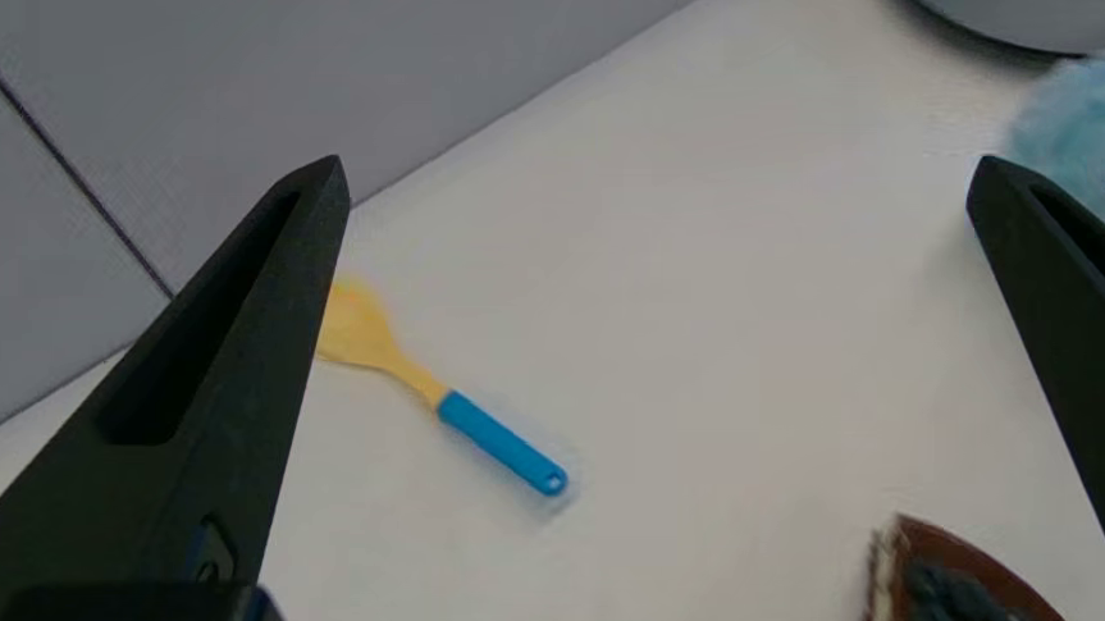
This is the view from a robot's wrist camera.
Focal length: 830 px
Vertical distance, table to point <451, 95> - 4.0 cm
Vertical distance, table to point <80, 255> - 7.2 cm
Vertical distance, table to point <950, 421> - 0.0 cm
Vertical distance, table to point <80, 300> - 4.6 cm
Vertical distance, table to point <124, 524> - 32.0 cm
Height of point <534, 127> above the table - 0.0 cm
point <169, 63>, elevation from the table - 14.5 cm
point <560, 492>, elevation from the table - 1.6 cm
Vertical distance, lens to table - 38.5 cm
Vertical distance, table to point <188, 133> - 10.6 cm
